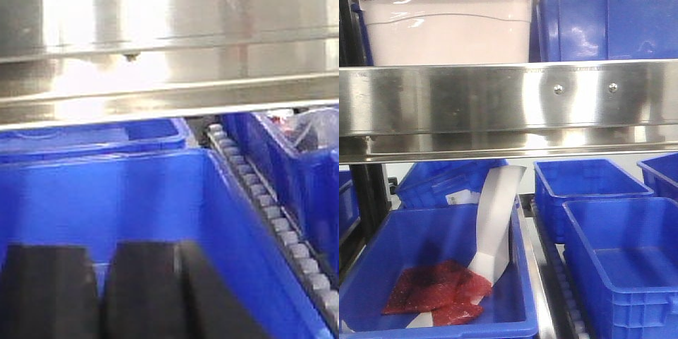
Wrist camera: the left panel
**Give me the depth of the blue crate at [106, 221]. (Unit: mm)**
982

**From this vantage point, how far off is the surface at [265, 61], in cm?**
32.0

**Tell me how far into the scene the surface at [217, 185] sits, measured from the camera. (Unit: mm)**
953

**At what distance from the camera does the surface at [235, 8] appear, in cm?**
30.4

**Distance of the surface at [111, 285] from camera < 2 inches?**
No.

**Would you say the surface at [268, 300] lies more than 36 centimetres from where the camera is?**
Yes.

